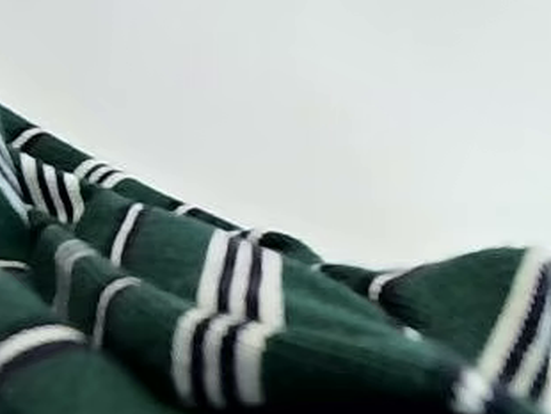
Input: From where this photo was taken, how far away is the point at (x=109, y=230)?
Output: 9.7 centimeters
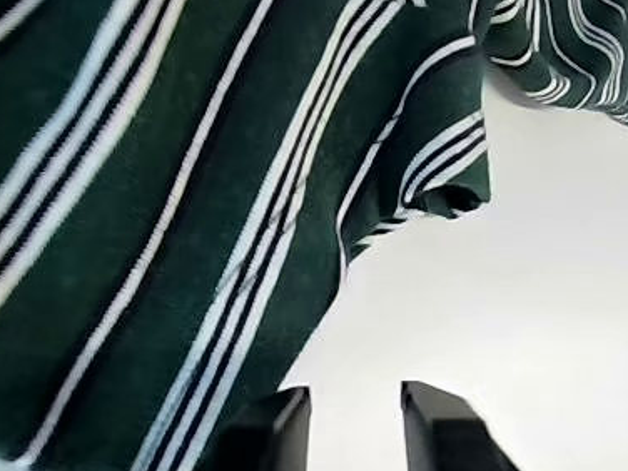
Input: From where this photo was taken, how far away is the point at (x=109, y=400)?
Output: 9.6 centimeters
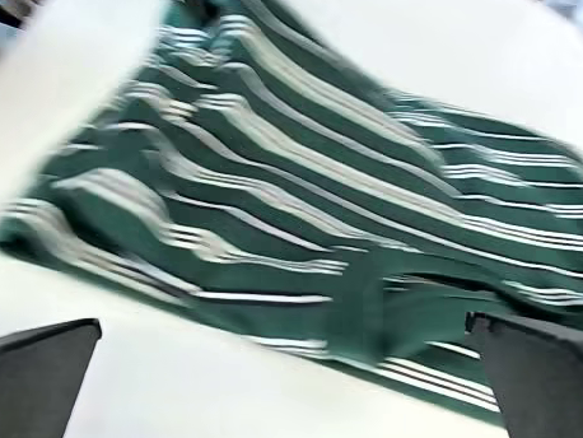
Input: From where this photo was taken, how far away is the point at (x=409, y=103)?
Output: 31.5 centimeters
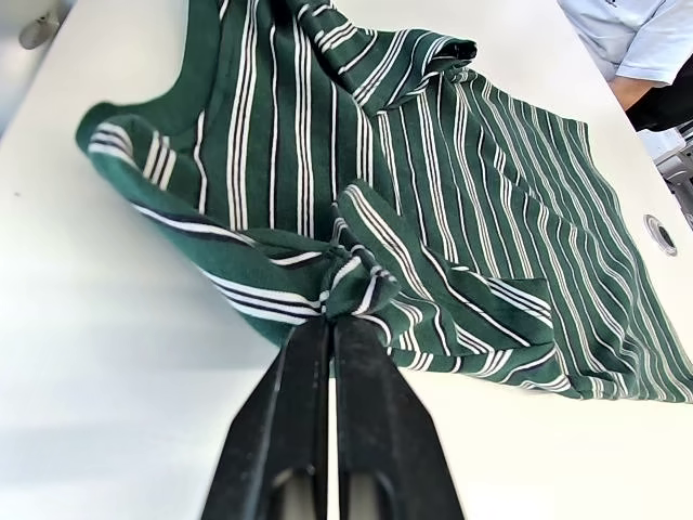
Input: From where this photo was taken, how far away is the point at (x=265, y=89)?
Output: 17.9 centimeters
